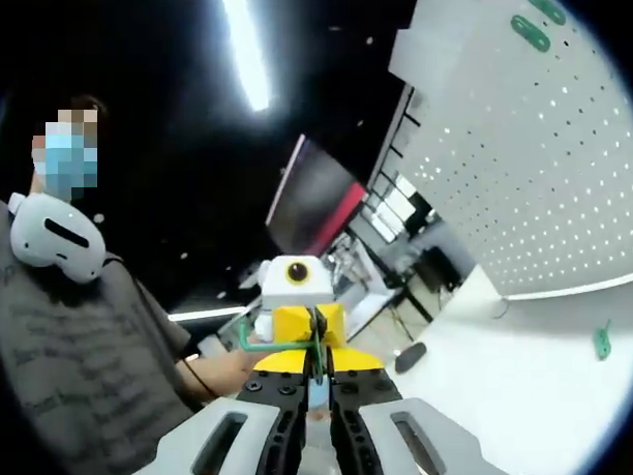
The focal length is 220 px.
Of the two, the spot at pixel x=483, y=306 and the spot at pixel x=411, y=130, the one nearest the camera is the spot at pixel x=483, y=306.
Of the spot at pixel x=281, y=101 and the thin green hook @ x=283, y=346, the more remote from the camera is the spot at pixel x=281, y=101.
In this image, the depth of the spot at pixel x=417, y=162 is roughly 0.35m.
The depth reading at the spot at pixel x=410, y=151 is 0.34m.
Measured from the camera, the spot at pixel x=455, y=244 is 2.08m away.
